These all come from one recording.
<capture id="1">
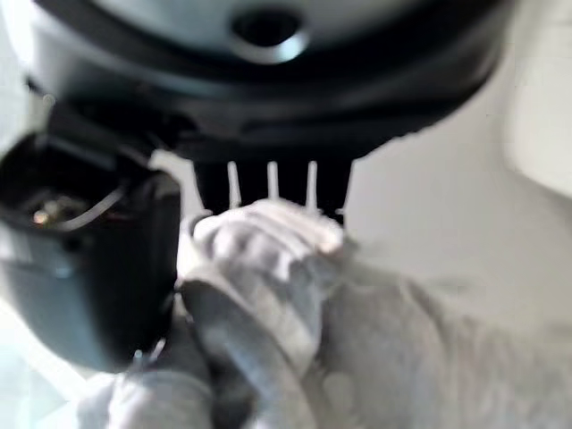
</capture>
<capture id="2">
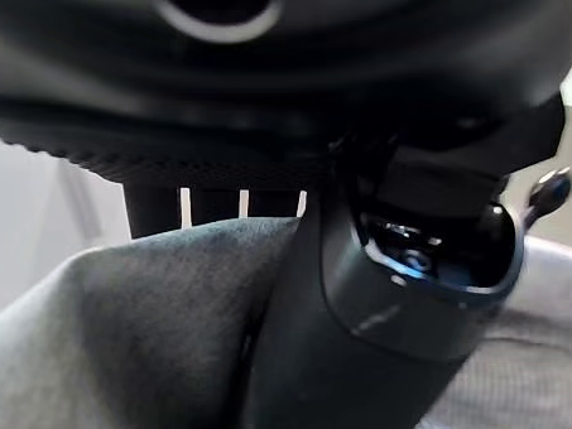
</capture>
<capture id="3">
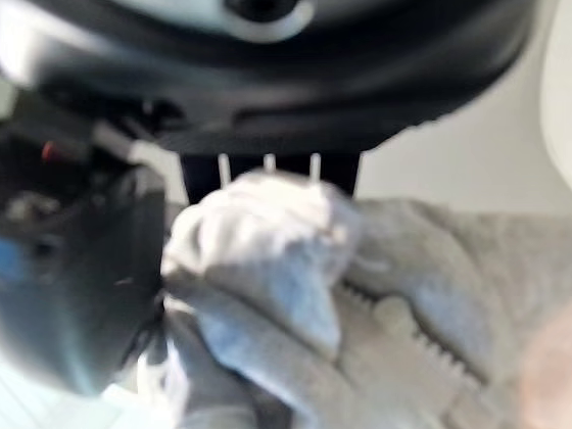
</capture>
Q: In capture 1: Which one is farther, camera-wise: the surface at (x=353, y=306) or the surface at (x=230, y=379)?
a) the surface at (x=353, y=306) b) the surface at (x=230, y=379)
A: a) the surface at (x=353, y=306)
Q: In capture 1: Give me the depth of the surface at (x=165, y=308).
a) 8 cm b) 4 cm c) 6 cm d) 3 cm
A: a) 8 cm
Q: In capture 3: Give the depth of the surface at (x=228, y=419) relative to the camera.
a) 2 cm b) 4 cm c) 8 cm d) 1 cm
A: c) 8 cm
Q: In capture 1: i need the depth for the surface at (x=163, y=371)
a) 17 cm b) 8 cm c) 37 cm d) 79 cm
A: b) 8 cm
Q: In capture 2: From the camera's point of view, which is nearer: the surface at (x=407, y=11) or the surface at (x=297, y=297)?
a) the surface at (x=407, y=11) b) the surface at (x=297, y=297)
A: a) the surface at (x=407, y=11)
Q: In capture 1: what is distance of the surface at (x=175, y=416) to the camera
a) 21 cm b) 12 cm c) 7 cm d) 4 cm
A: c) 7 cm
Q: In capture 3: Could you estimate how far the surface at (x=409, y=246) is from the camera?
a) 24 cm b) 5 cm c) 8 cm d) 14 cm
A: c) 8 cm
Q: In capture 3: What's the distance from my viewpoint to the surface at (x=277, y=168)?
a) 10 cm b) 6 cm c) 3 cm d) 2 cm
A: a) 10 cm
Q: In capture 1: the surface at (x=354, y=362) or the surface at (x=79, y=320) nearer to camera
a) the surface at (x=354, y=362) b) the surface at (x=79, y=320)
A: b) the surface at (x=79, y=320)
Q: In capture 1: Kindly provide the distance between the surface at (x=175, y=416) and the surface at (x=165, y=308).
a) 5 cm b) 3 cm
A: b) 3 cm
